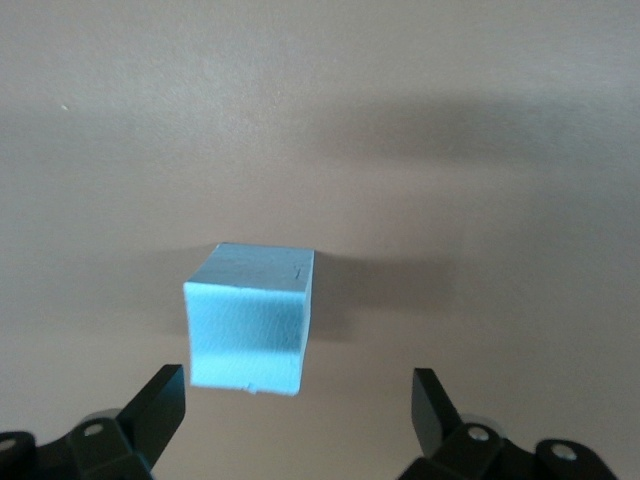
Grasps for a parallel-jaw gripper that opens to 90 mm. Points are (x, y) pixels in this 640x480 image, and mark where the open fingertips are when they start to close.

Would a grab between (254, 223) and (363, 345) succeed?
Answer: No

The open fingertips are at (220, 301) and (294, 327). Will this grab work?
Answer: No

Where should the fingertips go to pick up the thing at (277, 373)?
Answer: [[197, 250], [308, 367]]

